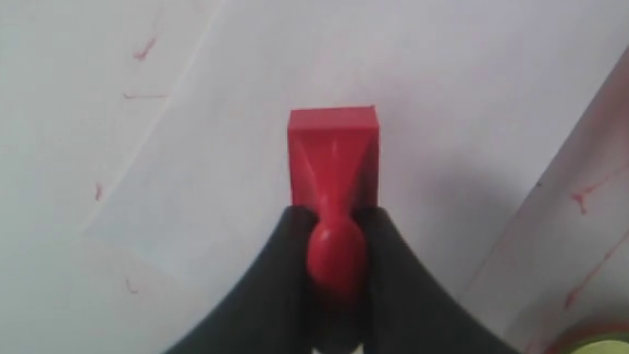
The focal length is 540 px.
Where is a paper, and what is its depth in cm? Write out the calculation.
Location: (415, 5)
Endpoints: (211, 26), (519, 203)
Size in the image = √((519 - 211)² + (203 - 26)²) = 355 px
Actual size ≈ 10.4 cm
Distance = focal length × actual size / size in the image = 540 × 10.4 / 355 = 15.8 cm
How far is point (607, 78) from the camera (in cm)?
15.3
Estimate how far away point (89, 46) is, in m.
0.15
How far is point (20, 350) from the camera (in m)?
0.18
